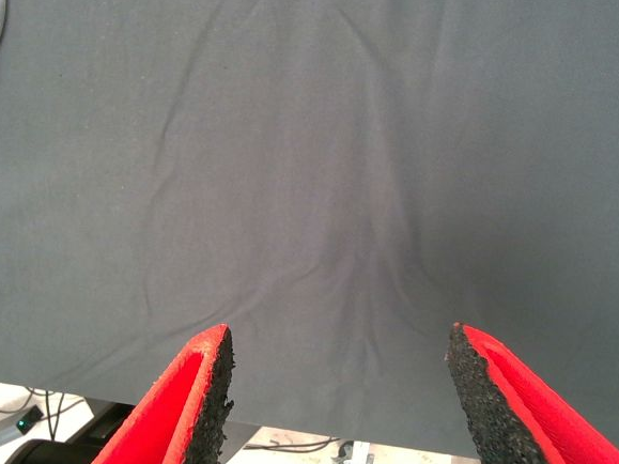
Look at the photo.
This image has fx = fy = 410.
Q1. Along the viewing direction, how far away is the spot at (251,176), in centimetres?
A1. 27.0 centimetres

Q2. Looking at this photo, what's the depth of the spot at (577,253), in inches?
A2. 10.9 inches

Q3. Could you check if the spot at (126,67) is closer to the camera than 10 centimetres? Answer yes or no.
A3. No

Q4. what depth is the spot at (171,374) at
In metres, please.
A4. 0.074 metres

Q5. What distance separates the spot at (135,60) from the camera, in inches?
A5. 10.0 inches

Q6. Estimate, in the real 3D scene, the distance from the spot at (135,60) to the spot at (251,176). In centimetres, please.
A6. 10.0 centimetres

